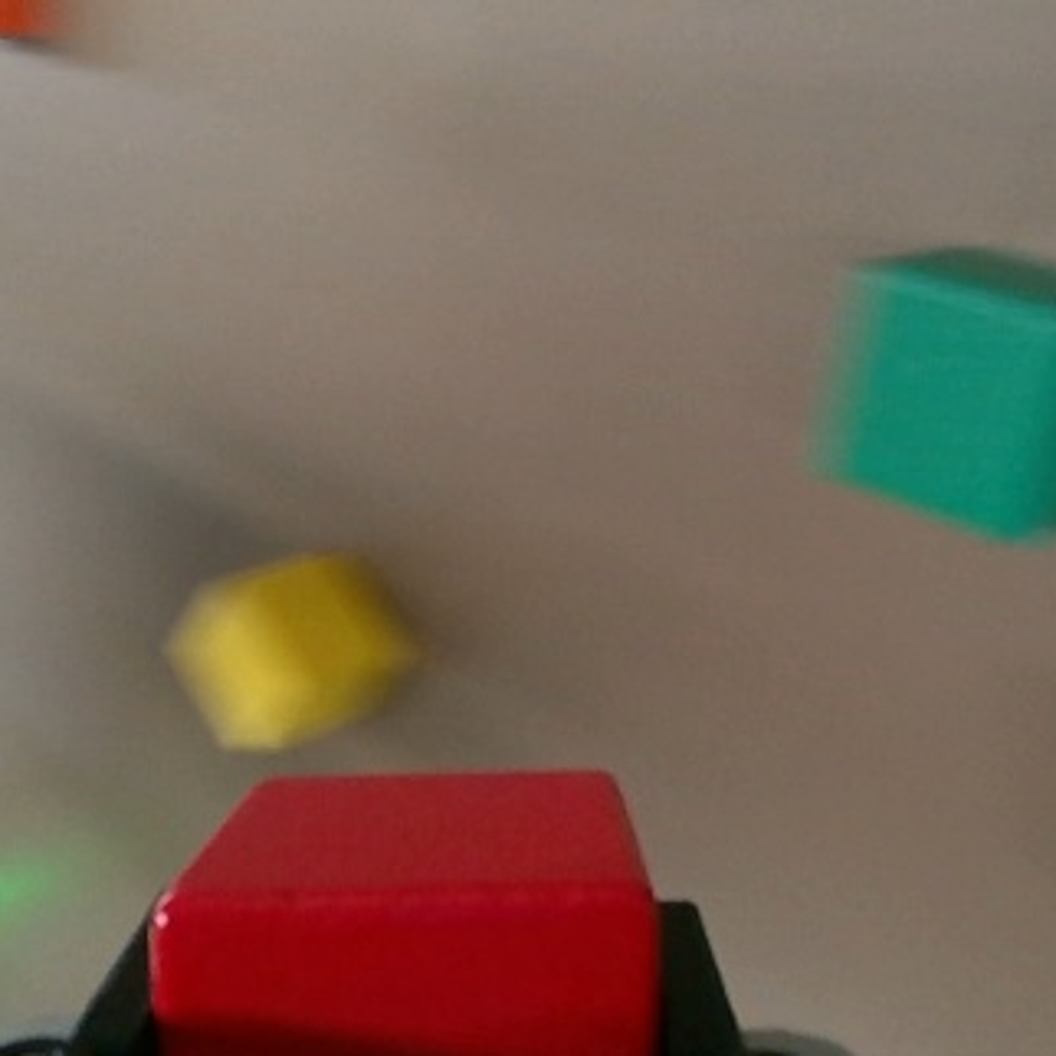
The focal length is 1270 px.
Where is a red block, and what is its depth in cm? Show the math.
Position in the image: (408, 965)
Opposite edges: (162, 1029), (657, 1029)
Span in pixels = 657 - 162 = 495 px
True span ≈ 4.8 cm
Depth = focal length · true span / span in pixels = 1270 · 4.8 / 495 = 12.3 cm
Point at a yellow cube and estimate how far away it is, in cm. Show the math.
Position in the image: (293, 647)
Opposite edges: (245, 571), (336, 726)
Span in pixels = √((336 - 245)² + (726 - 571)²) = 180 px
True span ≈ 7.0 cm
Depth = focal length · true span / span in pixels = 1270 · 7.0 / 180 = 49.4 cm
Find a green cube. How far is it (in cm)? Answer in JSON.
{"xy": [998, 375], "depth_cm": 25.0}
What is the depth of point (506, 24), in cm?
37.7
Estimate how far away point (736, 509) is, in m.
0.359
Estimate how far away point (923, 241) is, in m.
0.305
